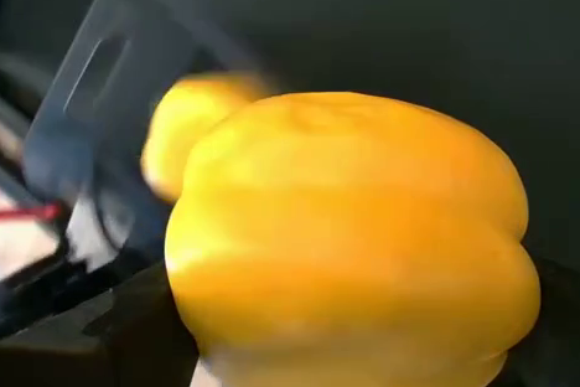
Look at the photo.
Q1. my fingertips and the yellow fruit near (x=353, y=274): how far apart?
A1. 0.045 m

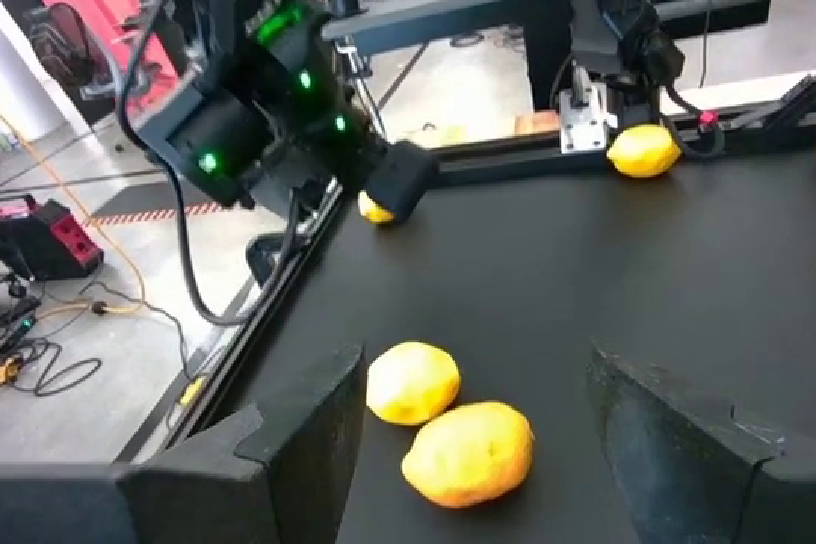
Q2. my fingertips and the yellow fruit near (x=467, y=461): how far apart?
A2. 0.181 m

